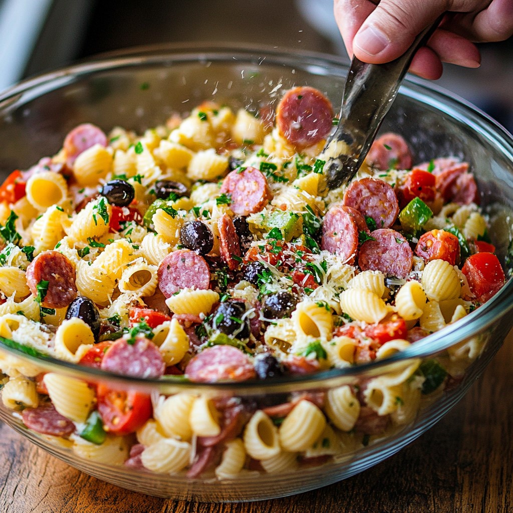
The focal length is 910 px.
What is the maximum extent of the pepperoni slice located at (219, 365)? Roughly is fine. Say it as you would aloud.
Answer:
Three centimetres.
Camera distance of the cherry tomato half located at (122, 409)? Roughly is fine. Say it as you would aloud.
Answer:
Thirty-eight centimetres.
depth from camera for the metal tong
Roughly is fine. Say it as you would aloud.
Answer:
Forty-nine centimetres.
I need the width of the cherry tomato half located at (122, 409). Roughly is fine. Say it as you would aloud.
Answer:
Two centimetres.
Would the metal tong go between two walls 1.4 centimetres apart?
Answer:
No.
For the pepperoni slice located at (219, 365) and the diced green bell pepper located at (284, 223), whose distance to the camera is larger?
Answer:
The diced green bell pepper.
Could a parallel gripper set to 2.9 centimetres close around the whole black olive located at (85, 313)?
Answer:
Yes.
